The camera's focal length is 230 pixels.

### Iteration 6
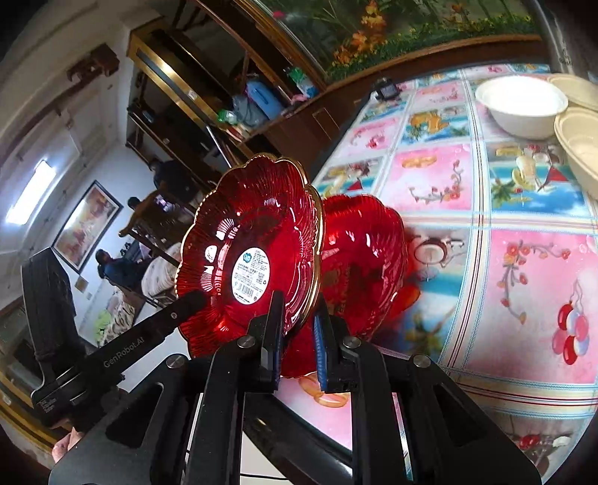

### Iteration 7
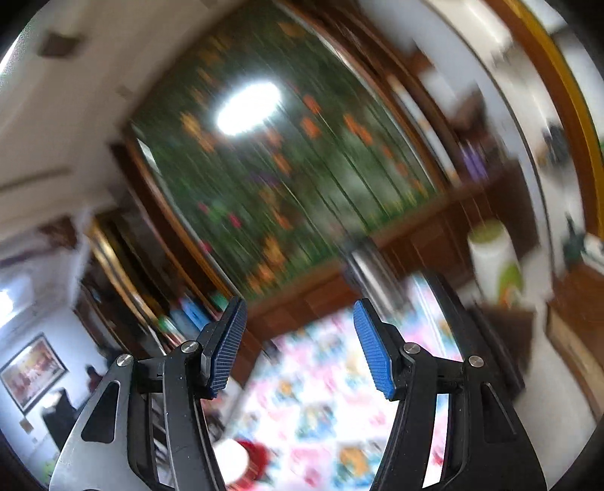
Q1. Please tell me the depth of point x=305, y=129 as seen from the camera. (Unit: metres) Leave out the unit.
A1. 1.355

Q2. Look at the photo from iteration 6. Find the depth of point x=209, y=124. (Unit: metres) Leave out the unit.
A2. 1.938

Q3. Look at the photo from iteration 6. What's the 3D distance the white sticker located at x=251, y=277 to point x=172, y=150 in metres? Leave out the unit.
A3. 3.773

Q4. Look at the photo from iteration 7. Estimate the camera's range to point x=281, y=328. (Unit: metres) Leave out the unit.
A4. 1.801

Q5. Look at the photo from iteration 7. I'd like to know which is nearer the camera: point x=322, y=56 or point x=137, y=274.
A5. point x=322, y=56

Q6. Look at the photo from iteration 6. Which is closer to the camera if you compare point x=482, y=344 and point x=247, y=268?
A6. point x=482, y=344

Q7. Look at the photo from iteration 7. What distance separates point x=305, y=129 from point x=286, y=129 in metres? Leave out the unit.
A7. 0.120

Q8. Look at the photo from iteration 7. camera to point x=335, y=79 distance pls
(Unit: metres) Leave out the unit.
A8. 1.212

